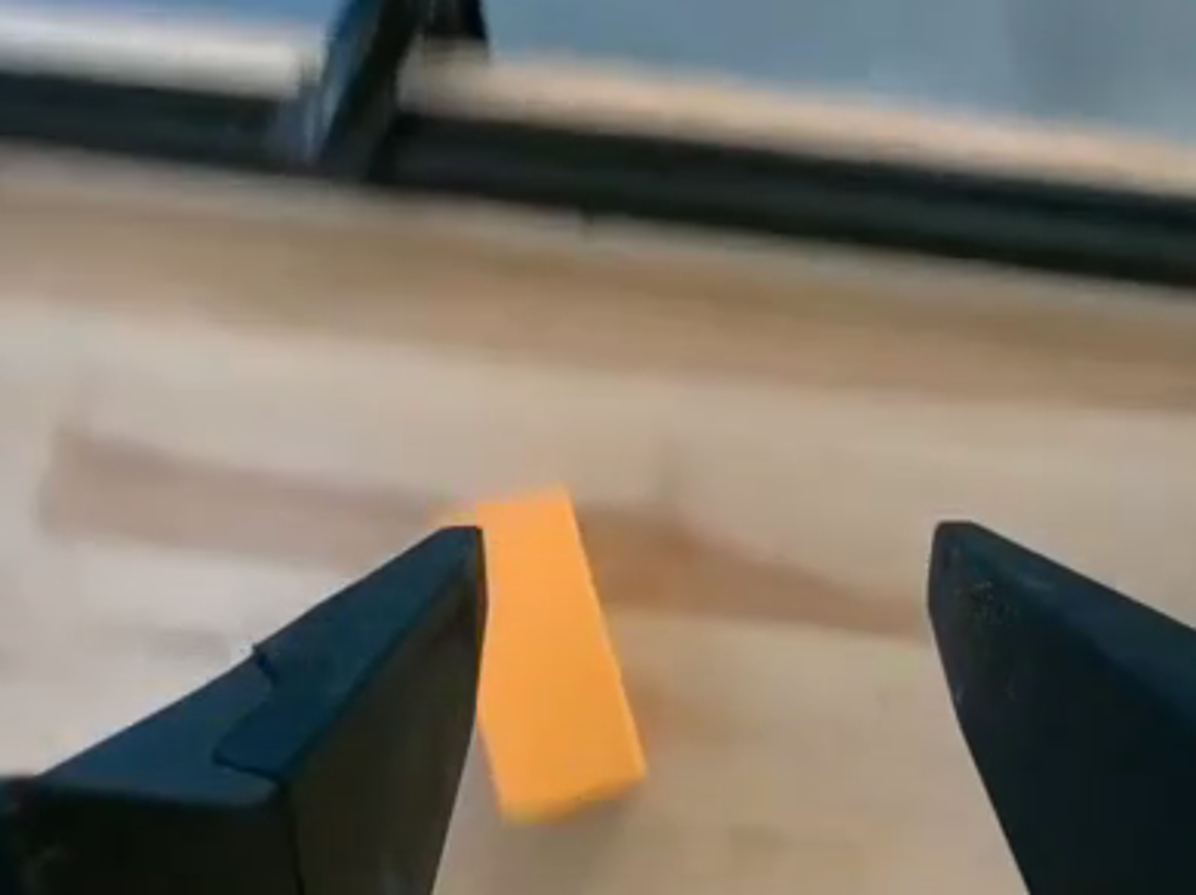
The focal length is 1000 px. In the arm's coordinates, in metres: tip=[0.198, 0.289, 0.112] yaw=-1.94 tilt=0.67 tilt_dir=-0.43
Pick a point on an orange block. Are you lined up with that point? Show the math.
Orange block: at (558, 656)
Spot straight below the gripper: (652, 656)
Gap right in the picture ≈ -0.021 m
Gap up in the picture ≈ -0.002 m
Picture right, in the arm's axes = (cos(yaw), sin(yaw)) = (cos(-1.94), sin(-1.94)) = (-0.361, -0.933)
Picture up, in the arm's axes = (-sin(yaw), cos(yaw)) = (0.933, -0.361)
Move = gap right · picture right + gap up · picture up = -0.021 · (-0.361, -0.933) + (-0.002) · (0.933, -0.361) = (0.006, 0.020) m
Target = tip + move = (0.198, 0.289) + (0.006, 0.020) = (0.204, 0.309) m
Length of the move = √(0.006² + 0.020²) = 0.021 m
Lined up (within 0.02 m)? 0.021 ≥ 0.02, so no
